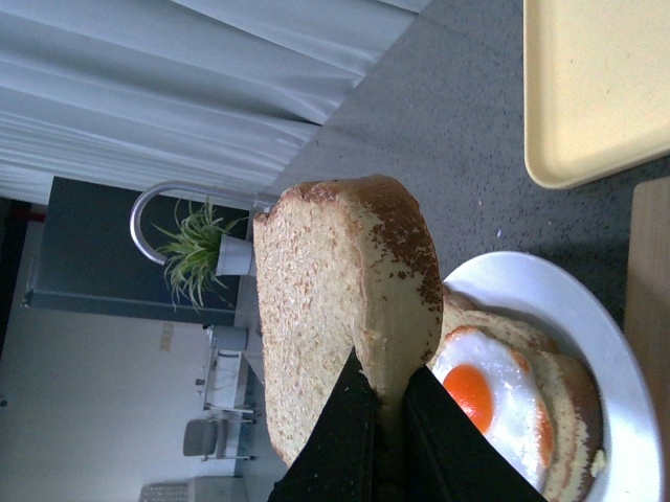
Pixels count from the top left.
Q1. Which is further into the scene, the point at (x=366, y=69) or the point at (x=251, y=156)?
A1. the point at (x=251, y=156)

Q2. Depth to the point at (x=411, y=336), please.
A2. 8.1 centimetres

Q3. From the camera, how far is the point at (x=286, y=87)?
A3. 73.7 centimetres

